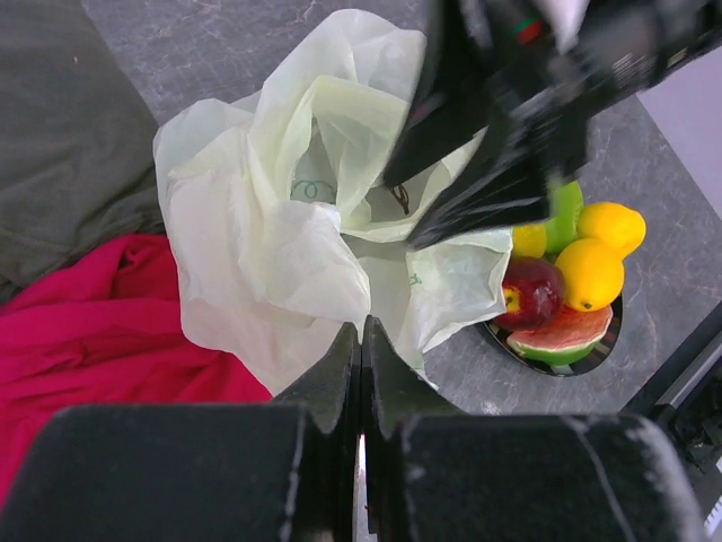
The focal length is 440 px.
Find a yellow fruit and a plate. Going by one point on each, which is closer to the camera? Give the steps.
Yellow fruit: at (592, 268), depth ≈ 43.1 cm
Plate: at (598, 356), depth ≈ 48.0 cm
Comparison: 43.1 < 48.0
Closer to the camera: yellow fruit
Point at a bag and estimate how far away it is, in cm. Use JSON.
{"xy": [256, 273], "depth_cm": 18.8}
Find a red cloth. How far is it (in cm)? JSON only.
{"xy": [91, 335], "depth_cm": 29.3}
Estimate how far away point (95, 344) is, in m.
0.307
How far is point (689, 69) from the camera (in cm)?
68.0
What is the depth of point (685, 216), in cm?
67.0
